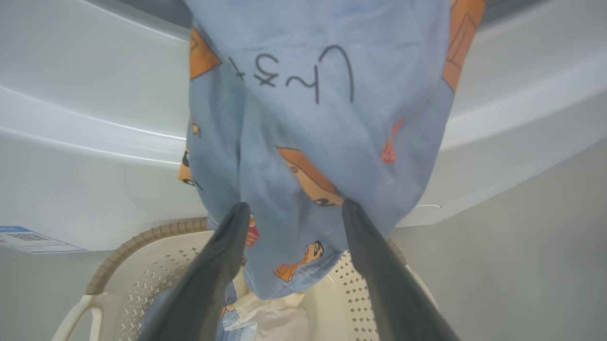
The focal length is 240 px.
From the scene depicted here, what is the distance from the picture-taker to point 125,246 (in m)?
0.21

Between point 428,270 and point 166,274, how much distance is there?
1.206ft

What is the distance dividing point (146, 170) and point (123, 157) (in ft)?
0.04

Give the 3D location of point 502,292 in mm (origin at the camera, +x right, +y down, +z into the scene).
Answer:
(322, 198, 376)

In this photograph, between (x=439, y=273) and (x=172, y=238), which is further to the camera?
(x=439, y=273)

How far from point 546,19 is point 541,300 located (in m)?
0.49

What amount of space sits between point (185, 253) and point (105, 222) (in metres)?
0.08

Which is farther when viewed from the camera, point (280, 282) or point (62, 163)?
point (280, 282)

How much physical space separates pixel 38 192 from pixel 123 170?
63 millimetres

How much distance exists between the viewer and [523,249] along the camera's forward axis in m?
0.42

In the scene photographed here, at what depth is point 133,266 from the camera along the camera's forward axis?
210mm

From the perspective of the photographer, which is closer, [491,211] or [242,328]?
[242,328]

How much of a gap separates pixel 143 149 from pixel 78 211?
10.0cm

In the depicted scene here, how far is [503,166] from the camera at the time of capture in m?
0.20

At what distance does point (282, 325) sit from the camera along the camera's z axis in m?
0.26

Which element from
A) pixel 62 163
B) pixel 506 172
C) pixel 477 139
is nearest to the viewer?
pixel 62 163

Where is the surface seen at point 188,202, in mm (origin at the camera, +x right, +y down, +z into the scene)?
(-91, 25, 186)

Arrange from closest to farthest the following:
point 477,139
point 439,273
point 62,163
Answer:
1. point 62,163
2. point 477,139
3. point 439,273

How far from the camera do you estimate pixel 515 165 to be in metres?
0.20

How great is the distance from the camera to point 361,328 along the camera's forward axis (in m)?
0.31

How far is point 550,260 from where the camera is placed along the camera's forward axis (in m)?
0.41

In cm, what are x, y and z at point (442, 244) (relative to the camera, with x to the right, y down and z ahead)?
(23.4, 12.6, 39.9)

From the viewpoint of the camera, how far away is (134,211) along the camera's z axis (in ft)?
0.61
